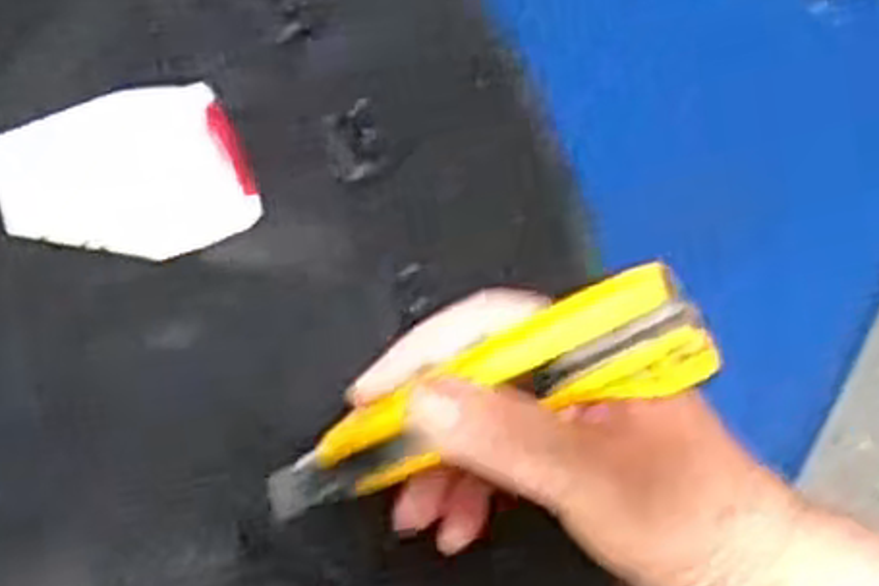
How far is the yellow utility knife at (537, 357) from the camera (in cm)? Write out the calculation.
Edge pixels: (268, 481), (712, 334)
Actual span parallel to the image plane ~ 15.0 cm
Apparent span = sqrt((712 - 268)**2 + (481 - 334)**2) = 468 px
Focal length ~ 1330 px
Depth = focal length * actual span / apparent span = 1330 * 15.0 / 468 = 42.6 cm
